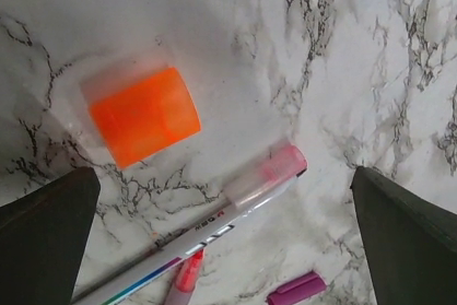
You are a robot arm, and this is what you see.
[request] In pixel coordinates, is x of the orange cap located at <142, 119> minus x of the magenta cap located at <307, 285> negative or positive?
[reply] Negative
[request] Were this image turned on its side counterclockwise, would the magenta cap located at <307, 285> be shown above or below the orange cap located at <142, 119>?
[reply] Above
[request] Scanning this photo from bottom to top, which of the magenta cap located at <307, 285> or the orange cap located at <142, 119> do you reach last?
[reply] The orange cap
